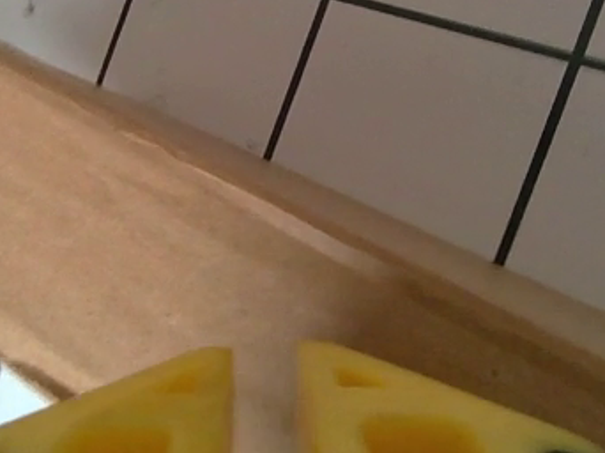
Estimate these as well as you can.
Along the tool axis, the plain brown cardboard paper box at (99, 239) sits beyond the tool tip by 3.5 cm.
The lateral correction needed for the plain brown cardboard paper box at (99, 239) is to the left.
